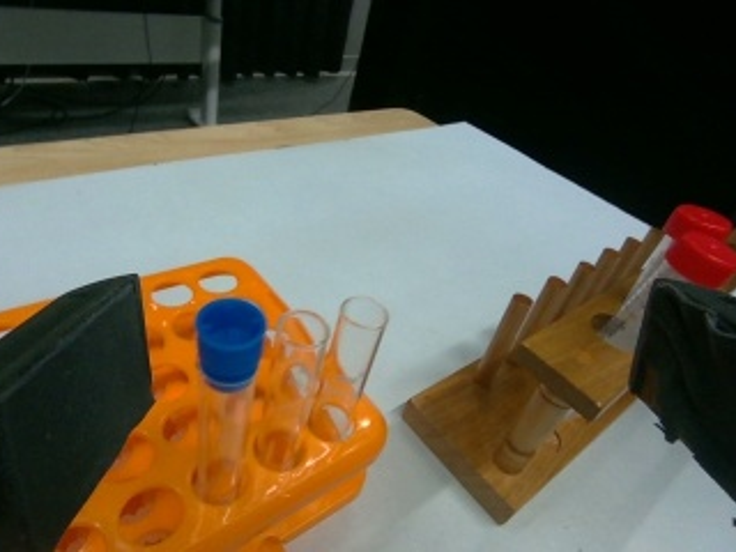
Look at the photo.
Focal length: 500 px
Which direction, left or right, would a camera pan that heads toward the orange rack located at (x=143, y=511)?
left
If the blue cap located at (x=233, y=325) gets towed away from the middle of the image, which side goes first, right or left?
left
